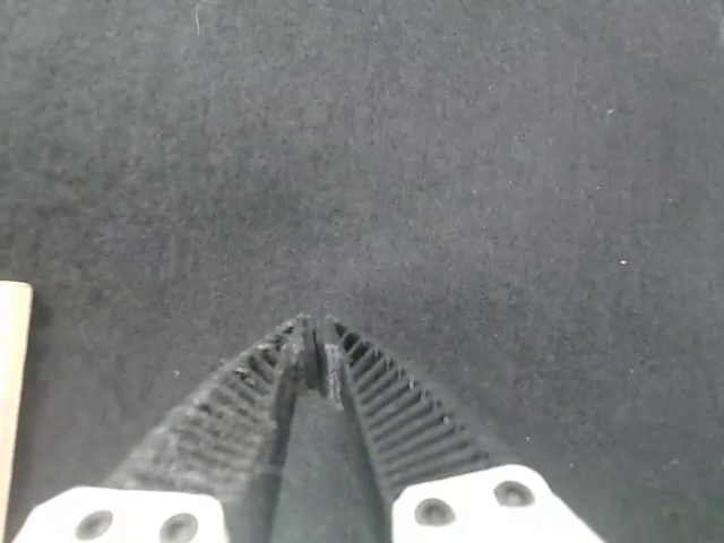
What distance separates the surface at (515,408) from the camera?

about 15.0cm

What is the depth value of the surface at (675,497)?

about 15.0cm

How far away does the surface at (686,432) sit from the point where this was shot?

about 15.2cm

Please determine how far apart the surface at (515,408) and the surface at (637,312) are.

about 4.7cm

